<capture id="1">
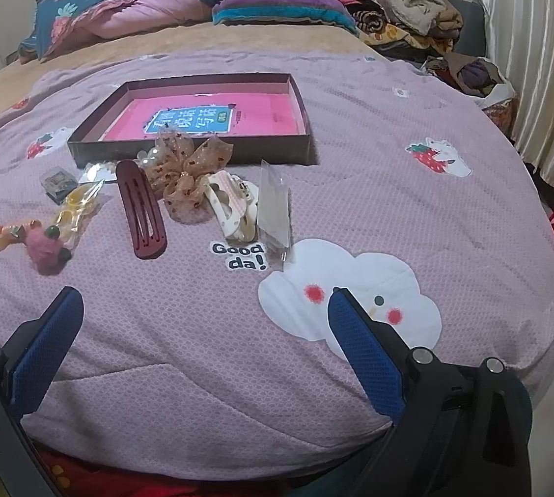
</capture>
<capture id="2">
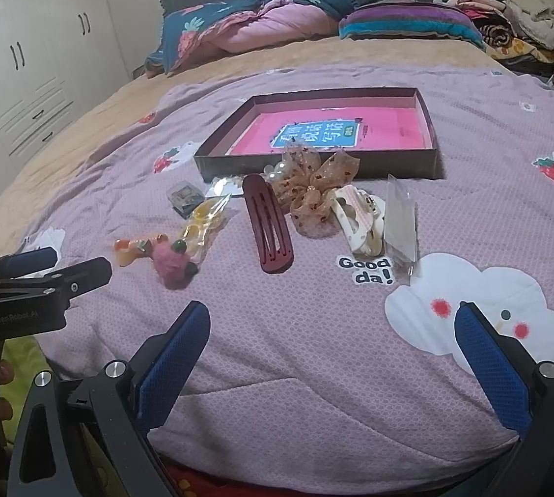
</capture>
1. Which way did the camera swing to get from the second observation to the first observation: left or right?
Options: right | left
right
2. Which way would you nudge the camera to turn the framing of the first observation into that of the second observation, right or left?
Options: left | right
left
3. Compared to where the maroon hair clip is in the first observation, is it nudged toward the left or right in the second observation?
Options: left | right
right
